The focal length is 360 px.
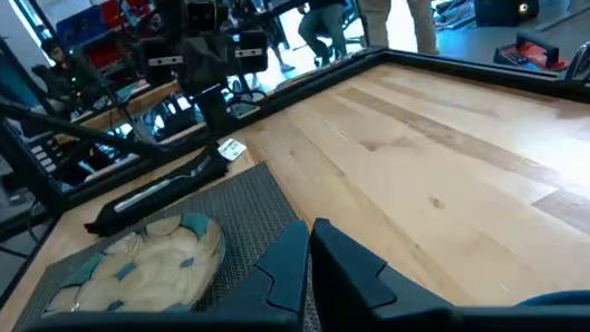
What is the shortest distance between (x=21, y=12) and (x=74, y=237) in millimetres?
4597

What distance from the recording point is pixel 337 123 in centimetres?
58.4

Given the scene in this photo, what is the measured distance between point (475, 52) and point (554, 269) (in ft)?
10.748

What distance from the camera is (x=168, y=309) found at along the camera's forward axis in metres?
0.328

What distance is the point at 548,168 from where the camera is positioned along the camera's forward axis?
1.072ft

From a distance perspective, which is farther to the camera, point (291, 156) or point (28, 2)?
point (28, 2)

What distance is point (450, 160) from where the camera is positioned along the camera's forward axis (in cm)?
38.9

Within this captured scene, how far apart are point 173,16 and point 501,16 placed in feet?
12.273

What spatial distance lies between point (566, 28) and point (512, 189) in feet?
11.041

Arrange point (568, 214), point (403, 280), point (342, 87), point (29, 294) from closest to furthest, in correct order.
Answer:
point (403, 280)
point (568, 214)
point (29, 294)
point (342, 87)

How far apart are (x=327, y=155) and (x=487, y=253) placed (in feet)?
0.857

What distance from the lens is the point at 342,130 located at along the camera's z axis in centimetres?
54.9

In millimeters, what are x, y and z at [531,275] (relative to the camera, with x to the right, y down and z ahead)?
(158, 74, 244)

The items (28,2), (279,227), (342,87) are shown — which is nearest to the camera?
(279,227)

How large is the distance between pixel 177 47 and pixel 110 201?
0.317 metres

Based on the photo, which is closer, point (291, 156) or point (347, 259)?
point (347, 259)

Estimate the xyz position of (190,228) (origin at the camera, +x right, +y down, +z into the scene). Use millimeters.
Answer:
(-125, 75, 426)

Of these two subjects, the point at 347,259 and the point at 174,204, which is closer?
the point at 347,259

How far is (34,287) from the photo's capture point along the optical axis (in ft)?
1.564

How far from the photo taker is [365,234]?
33.6 centimetres

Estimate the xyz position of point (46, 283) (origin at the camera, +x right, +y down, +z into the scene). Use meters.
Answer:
(-0.341, 0.161, 0.477)

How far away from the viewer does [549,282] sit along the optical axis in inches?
9.27

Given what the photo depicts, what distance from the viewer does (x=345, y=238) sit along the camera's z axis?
9.0 cm
